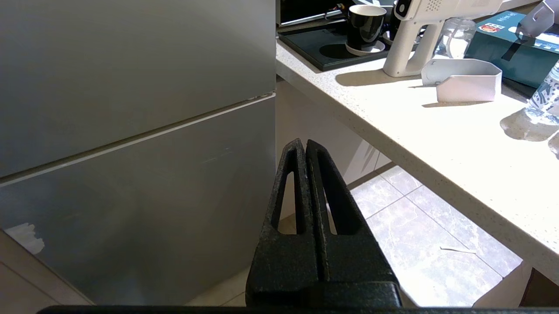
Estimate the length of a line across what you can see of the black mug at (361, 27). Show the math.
Actual span ≈ 8.2 cm
Opposite edges: (348, 27), (382, 27)
Span in the image = 382 − 348 = 34 px
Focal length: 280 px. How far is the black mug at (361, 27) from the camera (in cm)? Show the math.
Depth = focal length × actual span / span in the image = 280 × 8.2 / 34 = 67.5 cm
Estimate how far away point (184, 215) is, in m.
0.789
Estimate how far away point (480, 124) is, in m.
0.530
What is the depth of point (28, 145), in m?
0.478
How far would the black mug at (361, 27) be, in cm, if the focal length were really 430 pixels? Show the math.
Depth = focal length × actual span / span in the image = 430 × 8.2 / 34 = 103.7 cm
